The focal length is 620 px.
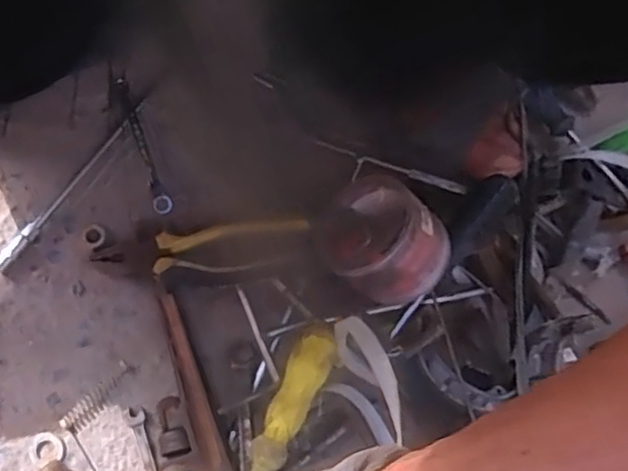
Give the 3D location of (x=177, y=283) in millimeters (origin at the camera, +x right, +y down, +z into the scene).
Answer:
(-117, 40, 510)

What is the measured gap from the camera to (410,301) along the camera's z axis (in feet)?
1.682

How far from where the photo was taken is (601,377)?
231 mm

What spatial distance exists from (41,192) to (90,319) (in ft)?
0.439

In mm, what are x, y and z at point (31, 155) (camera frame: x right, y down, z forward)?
(-265, -76, 546)

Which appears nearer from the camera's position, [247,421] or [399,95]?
[247,421]

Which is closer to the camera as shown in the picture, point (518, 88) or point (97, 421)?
point (97, 421)

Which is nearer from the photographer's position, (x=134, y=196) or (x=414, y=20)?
(x=134, y=196)

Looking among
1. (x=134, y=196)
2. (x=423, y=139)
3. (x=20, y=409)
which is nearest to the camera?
(x=20, y=409)

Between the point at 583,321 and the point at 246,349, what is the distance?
24.8cm

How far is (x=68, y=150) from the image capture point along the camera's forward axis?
556mm

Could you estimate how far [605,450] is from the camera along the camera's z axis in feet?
0.708

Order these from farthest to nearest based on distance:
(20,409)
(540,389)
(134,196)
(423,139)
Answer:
(423,139)
(134,196)
(20,409)
(540,389)

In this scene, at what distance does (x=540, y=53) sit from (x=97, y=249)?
40.4 centimetres

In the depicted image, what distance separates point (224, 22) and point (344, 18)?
0.384ft

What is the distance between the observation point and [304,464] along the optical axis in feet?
1.574

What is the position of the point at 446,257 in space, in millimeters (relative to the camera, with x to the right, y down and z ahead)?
(98, 17, 501)

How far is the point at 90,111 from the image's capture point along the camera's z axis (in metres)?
0.562

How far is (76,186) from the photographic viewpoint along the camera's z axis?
0.531 metres

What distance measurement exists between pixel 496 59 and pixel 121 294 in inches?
15.15

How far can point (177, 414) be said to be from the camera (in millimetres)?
468

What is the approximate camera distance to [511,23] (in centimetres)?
56.4

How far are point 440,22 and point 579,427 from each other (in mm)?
452
